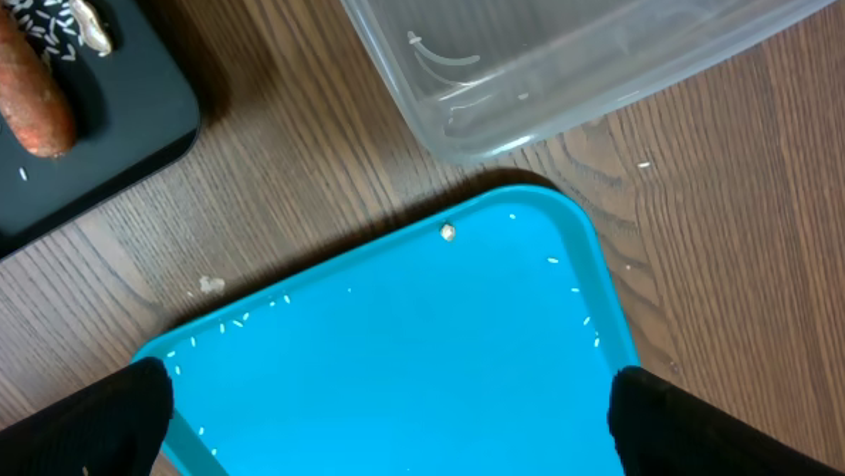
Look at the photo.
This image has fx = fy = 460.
jaw tip to the black tray seen at (105, 134) distance (cm) ... 23
gripper advance needed to reach the orange stick seen at (22, 70) (cm) ... 15
pre-approach TCP alignment for the orange stick seen at (22, 70) (cm; count right and up as positive) ... -17, 4
